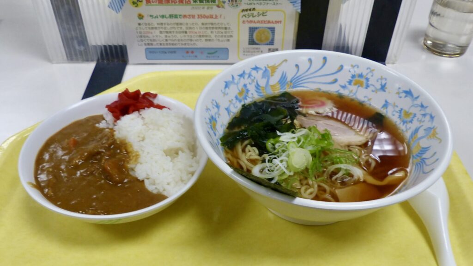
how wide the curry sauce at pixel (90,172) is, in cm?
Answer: roughly 10.2 centimeters
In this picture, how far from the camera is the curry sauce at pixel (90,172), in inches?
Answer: roughly 19.8 inches
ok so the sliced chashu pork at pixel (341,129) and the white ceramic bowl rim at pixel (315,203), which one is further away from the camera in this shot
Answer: the sliced chashu pork
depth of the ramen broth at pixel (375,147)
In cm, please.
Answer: roughly 51.1 centimeters
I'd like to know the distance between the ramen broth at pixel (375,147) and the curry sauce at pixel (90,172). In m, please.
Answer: roughly 0.238 meters
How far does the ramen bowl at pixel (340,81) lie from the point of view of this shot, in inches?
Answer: roughly 21.4 inches
